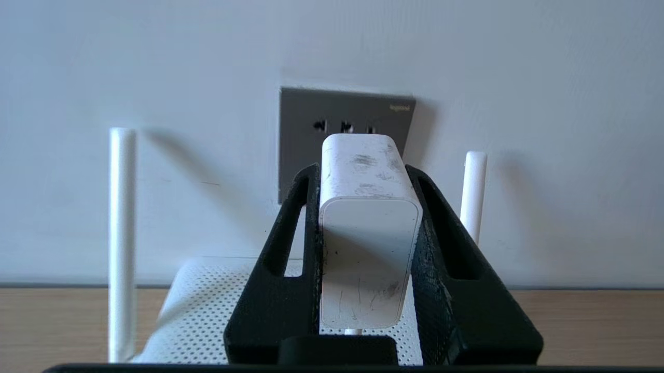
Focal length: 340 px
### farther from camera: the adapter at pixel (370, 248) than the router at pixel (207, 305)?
no

